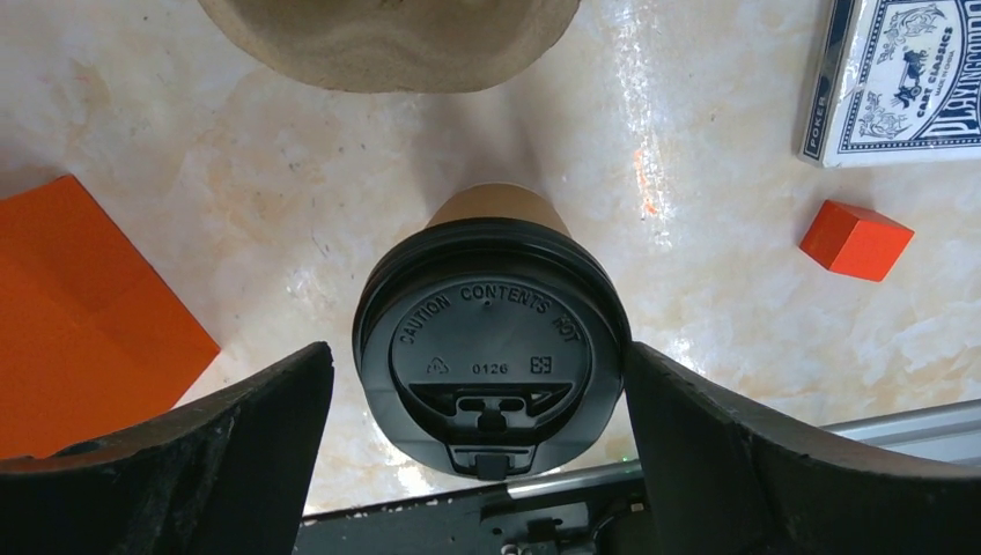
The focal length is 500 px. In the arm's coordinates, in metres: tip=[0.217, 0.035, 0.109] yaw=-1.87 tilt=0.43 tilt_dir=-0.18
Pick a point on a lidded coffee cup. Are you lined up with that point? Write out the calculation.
Lidded coffee cup: pixel (491, 347)
Spot straight below the gripper: (477, 349)
Gap right in the image ≈ 0.005 m
Gap up in the image ≈ 0.006 m
Image right, in the arm's axes = (cos(yaw), sin(yaw)) = (cos(-1.87), sin(-1.87)) = (-0.295, -0.956)
Image up, in the arm's axes = (-sin(yaw), cos(yaw)) = (0.956, -0.295)
Move = gap right × image right + gap up × image up = 0.005 × (-0.295, -0.956) + 0.006 × (0.956, -0.295) = (0.004, -0.007) m
New position = tip + move = (0.217, 0.035) + (0.004, -0.007) = (0.221, 0.028) m
Length of the move = √(0.004² + (-0.007)²) = 0.008 m
Lined up (within 0.02 m)? 0.008 < 0.02, so yes
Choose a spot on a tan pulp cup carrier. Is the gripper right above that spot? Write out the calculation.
Tan pulp cup carrier: pixel (395, 41)
Spot straight below the gripper: (477, 349)
Gap right in the image ≈ -0.024 m
Gap up in the image ≈ 0.084 m
Image right, in the arm's axes = (cos(yaw), sin(yaw)) = (cos(-1.87), sin(-1.87)) = (-0.295, -0.956)
Image up, in the arm's axes = (-sin(yaw), cos(yaw)) = (0.956, -0.295)
Move = gap right × image right + gap up × image up = -0.024 × (-0.295, -0.956) + 0.084 × (0.956, -0.295) = (0.087, -0.002) m
New position = tip + move = (0.217, 0.035) + (0.087, -0.002) = (0.304, 0.033) m
Length of the move = √(0.087² + (-0.002)²) = 0.087 m
Lined up (within 0.02 m)? 0.087 ≥ 0.02, so no
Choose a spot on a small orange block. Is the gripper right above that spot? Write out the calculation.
Small orange block: pixel (855, 241)
Spot straight below the gripper: (477, 349)
Gap right in the image ≈ 0.153 m
Gap up in the image ≈ 0.010 m
Image right, in the arm's axes = (cos(yaw), sin(yaw)) = (cos(-1.87), sin(-1.87)) = (-0.295, -0.956)
Image up, in the arm's axes = (-sin(yaw), cos(yaw)) = (0.956, -0.295)
Move = gap right × image right + gap up × image up = 0.153 × (-0.295, -0.956) + 0.010 × (0.956, -0.295) = (-0.036, -0.149) m
New position = tip + move = (0.217, 0.035) + (-0.036, -0.149) = (0.181, -0.114) m
Length of the move = √((-0.036)² + (-0.149)²) = 0.153 m
Lined up (within 0.02 m)? 0.153 ≥ 0.02, so no
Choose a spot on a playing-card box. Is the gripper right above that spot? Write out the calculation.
Playing-card box: pixel (898, 80)
Spot straight below the gripper: (477, 349)
Gap right in the image ≈ 0.150 m
Gap up in the image ≈ 0.073 m
Image right, in the arm's axes = (cos(yaw), sin(yaw)) = (cos(-1.87), sin(-1.87)) = (-0.295, -0.956)
Image up, in the arm's axes = (-sin(yaw), cos(yaw)) = (0.956, -0.295)
Move = gap right × image right + gap up × image up = 0.150 × (-0.295, -0.956) + 0.073 × (0.956, -0.295) = (0.026, -0.165) m
New position = tip + move = (0.217, 0.035) + (0.026, -0.165) = (0.243, -0.130) m
Length of the move = √(0.026² + (-0.165)²) = 0.167 m
Lined up (within 0.02 m)? 0.167 ≥ 0.02, so no
